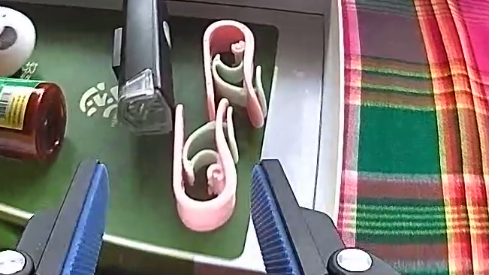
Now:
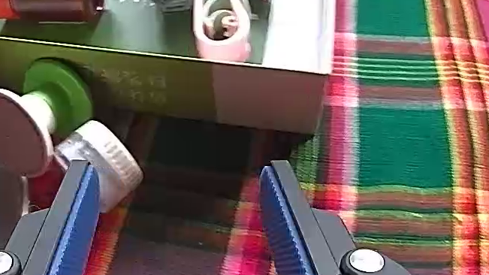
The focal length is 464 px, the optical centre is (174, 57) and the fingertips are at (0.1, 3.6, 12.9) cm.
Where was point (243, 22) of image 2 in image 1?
[230, 174]
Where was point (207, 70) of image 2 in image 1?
[184, 262]
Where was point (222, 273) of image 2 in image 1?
out of view
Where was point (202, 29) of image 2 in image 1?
[181, 183]
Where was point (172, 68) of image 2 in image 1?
[143, 252]
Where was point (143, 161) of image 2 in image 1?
out of view
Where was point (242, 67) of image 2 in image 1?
[223, 265]
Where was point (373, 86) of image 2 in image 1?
[374, 243]
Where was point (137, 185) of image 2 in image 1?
out of view
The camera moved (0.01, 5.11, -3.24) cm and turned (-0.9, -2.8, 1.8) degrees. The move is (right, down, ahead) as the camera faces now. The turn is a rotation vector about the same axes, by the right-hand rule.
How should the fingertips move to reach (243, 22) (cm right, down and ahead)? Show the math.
In image 1: (230, 174)
Lens distortion: small
Corrected for the turn = (230, 174) rotated by (0.9, 2.8, -1.8) degrees = (256, 165)
Shift in y = 165 - 22 = 143 px
Pixels from centre = 165 - 57 = 108 px
Depth = (focal length × move down - pixels from centre × move ahead) / shift = (464 × 5.11 - 108 × (-3.24)) / 143 = (2371.04 - (-349.92)) / 143 = 2720.96 / 143 = 19.0 cm
Right of the camera = (x - centre x) × depth / focal length = (243 - 174) × 19.0 / 464 = 2.8 cm
Down from the camera = (y - centre y) × depth / focal length = (22 - 57) × 19.0 / 464 = -1.4 cm
Offset = (right, down, depth) - fingertips = (2.8, -1.4, 19.0) - (0.1, 3.6, 12.9) = (2.7, -5.0, 6.1) cm
Is that point where the fingertips would close? no
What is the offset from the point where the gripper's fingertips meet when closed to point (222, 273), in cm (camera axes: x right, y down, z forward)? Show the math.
In image 1: out of view, so can't triangulate
Depth by eye ≈ 13.4 cm
Right of the camera ≈ 1.5 cm
Down from the camera ≈ 6.8 cm
Offset = (right, down, depth) - fingertips = (1.5, 6.8, 13.4) - (0.1, 3.6, 12.9) = (1.4, 3.2, 0.5) cm
Is that point where the fingertips would close? no
